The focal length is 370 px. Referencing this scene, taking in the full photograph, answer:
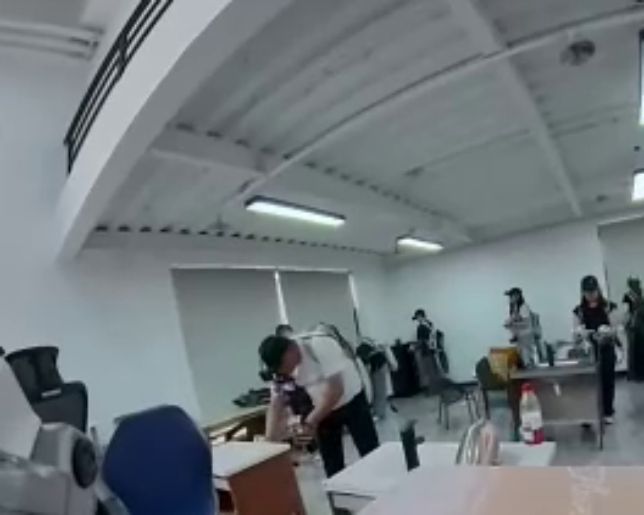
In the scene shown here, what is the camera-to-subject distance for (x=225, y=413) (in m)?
4.089

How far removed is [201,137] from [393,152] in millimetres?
1661

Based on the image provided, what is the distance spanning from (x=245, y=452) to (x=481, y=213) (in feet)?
14.841

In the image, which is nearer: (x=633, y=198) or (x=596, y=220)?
(x=633, y=198)

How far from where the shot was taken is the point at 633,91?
241.8 centimetres

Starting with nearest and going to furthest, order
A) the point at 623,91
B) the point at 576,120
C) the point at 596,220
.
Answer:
the point at 623,91
the point at 576,120
the point at 596,220

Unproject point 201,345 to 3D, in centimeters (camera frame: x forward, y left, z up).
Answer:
(432.8, 144.2, -95.8)

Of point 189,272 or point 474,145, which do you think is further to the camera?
point 189,272

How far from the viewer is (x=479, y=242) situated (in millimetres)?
5107

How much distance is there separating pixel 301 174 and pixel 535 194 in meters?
3.008

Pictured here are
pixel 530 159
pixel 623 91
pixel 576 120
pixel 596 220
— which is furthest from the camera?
pixel 596 220

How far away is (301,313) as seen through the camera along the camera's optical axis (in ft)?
16.610

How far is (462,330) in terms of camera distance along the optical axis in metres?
4.842

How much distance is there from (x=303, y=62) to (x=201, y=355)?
10.663ft

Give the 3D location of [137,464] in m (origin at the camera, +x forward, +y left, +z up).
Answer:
(1.267, 0.762, -0.734)

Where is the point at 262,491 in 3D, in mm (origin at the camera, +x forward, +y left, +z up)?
(1602, 354, -1116)

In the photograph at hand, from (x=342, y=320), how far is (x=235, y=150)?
2.907 m

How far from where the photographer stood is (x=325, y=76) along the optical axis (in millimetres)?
2487

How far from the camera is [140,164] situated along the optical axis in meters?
3.074

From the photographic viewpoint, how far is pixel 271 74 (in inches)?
94.94

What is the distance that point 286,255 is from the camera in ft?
17.617

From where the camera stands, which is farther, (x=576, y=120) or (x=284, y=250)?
(x=284, y=250)

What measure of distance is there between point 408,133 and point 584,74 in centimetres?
145.4
